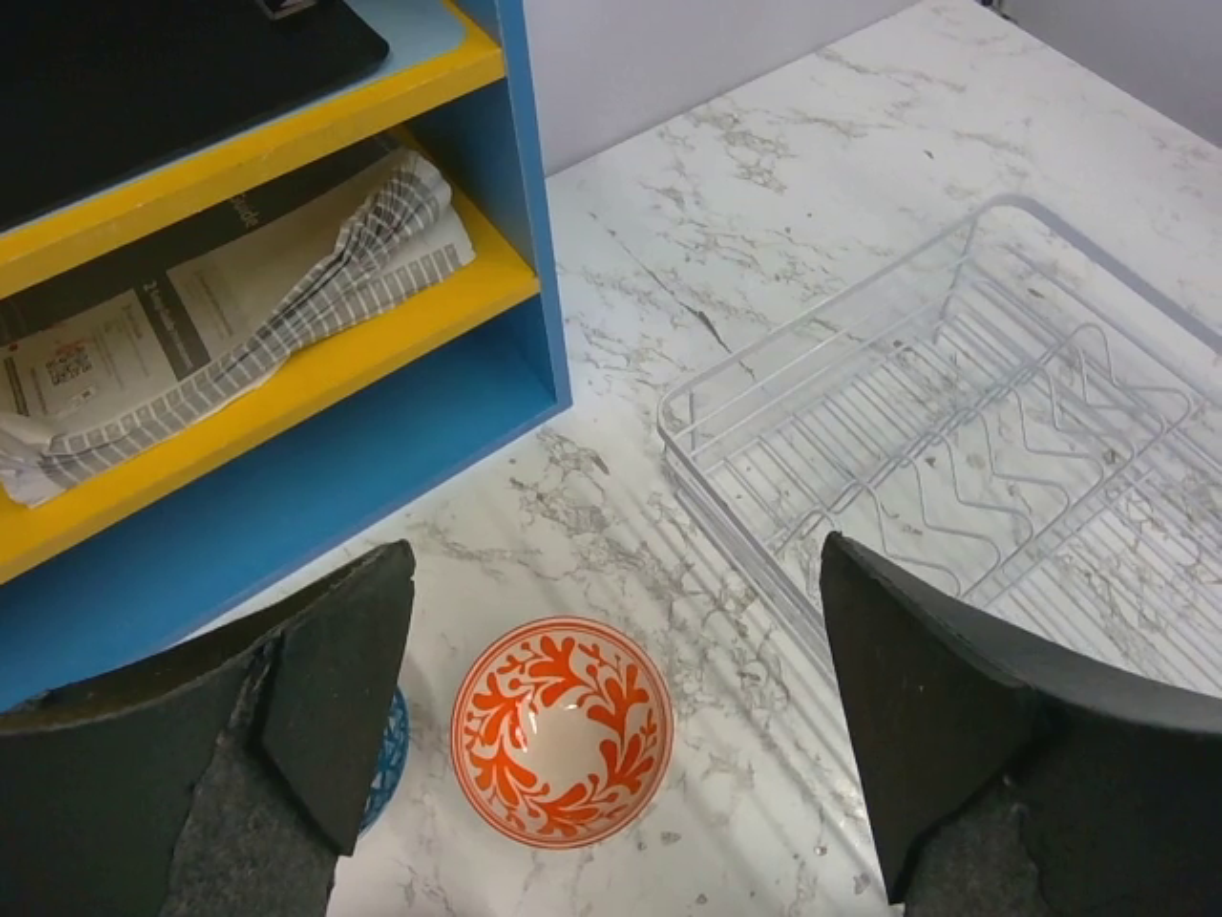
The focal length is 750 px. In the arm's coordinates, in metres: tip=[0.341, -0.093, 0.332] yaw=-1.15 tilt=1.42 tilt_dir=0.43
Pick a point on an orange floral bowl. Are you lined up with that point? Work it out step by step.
Orange floral bowl: at (562, 726)
Going straight down, the gripper lands at: (641, 772)
Offset right in the picture ≈ -0.046 m
Offset up in the picture ≈ 0.029 m
Picture right, in the arm's axes = (cos(yaw), sin(yaw)) = (cos(-1.15), sin(-1.15)) = (0.408, -0.913)
Picture up, in the arm's axes = (-sin(yaw), cos(yaw)) = (0.913, 0.408)
Move = offset right × picture right + offset up × picture up = -0.046 × (0.408, -0.913) + 0.029 × (0.913, 0.408) = (0.008, 0.054) m
New position = tip + move = (0.341, -0.093) + (0.008, 0.054) = (0.349, -0.039) m
Length of the move = √(0.008² + 0.054²) = 0.055 m
Lined up (within 0.02 m)? 0.055 ≥ 0.02, so no
